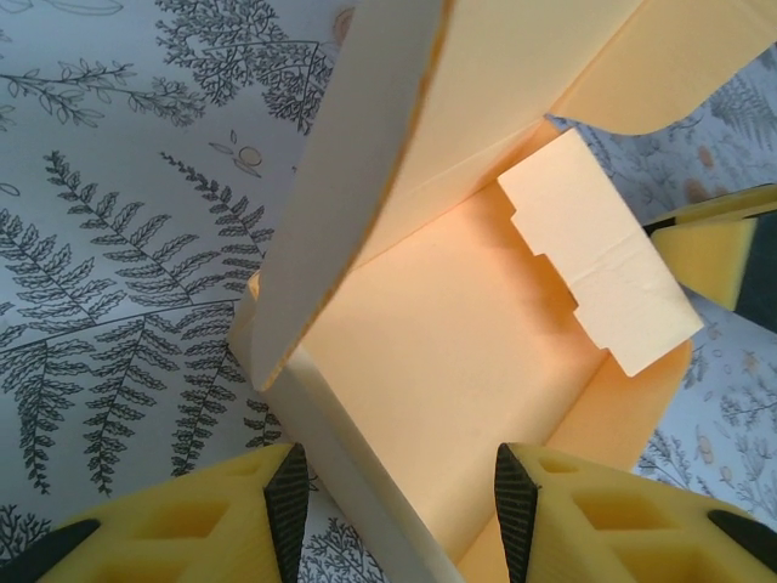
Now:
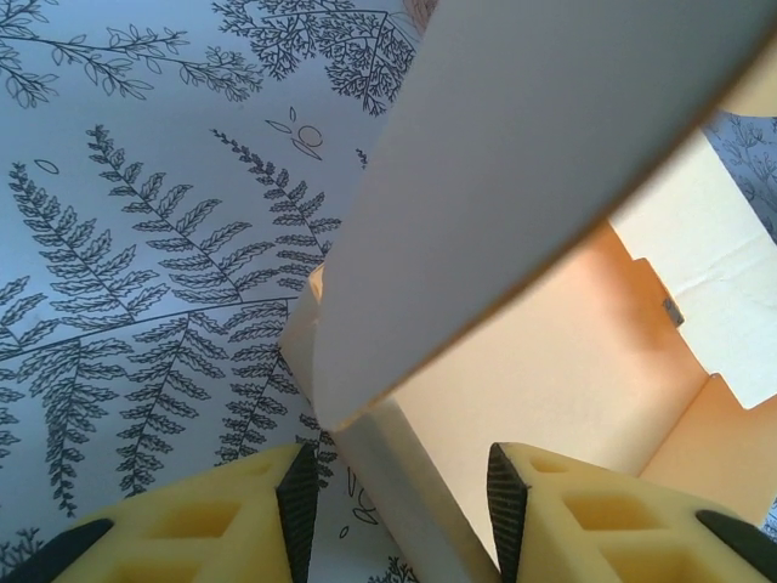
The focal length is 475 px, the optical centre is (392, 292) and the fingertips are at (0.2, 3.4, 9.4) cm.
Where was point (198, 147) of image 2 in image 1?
[148, 168]
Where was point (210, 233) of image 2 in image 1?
[161, 245]
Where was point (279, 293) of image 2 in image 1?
[226, 295]
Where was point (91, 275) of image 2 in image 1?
[54, 284]
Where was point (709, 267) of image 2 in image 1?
[596, 260]
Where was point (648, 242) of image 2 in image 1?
[545, 239]
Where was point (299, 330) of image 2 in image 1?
[242, 327]
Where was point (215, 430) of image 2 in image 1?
[172, 415]
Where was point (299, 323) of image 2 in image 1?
[241, 321]
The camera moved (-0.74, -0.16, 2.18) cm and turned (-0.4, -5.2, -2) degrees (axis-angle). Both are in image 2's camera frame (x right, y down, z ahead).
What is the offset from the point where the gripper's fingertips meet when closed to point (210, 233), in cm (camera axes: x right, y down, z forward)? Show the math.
Same point in image 1: (161, 245)
Lens distortion: small
With the camera's turn undone = (161, 245) rotated by (0.4, 5.2, 2) degrees = (214, 237)
Disparity in x = 214 − 210 = 4 px, too small to triangulate
Estimated depth ≈ 12.3 cm
Right of the camera = (x − centre x) × depth ÷ focal length = (210 − 392) × 12.3 ÷ 475 = -4.7 cm
Down from the camera = (y − centre y) × depth ÷ focal length = (233 − 292) × 12.3 ÷ 475 = -1.5 cm
Offset = (right, down, depth) − fingertips = (-4.7, -1.5, 12.3) − (0.2, 3.4, 9.4) = (-4.9, -4.9, 2.9) cm
If I closed now, would that point be between the fingertips? no
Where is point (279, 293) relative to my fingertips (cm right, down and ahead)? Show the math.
Same point in image 1: (226, 295)
Lens distortion: small
With the camera's turn undone = (226, 295) rotated by (0.4, 5.2, 2) degrees = (273, 287)
Disparity in x = 273 − 279 = -6 px, too small to triangulate
Estimated depth ≈ 12.6 cm
Right of the camera = (x − centre x) × depth ÷ focal length = (279 − 392) × 12.6 ÷ 475 = -3.0 cm
Down from the camera = (y − centre y) × depth ÷ focal length = (293 − 292) × 12.6 ÷ 475 = 0.0 cm
Offset = (right, down, depth) − fingertips = (-3.0, 0.0, 12.6) − (0.2, 3.4, 9.4) = (-3.2, -3.4, 3.2) cm
If I closed now, would that point be between the fingertips? no
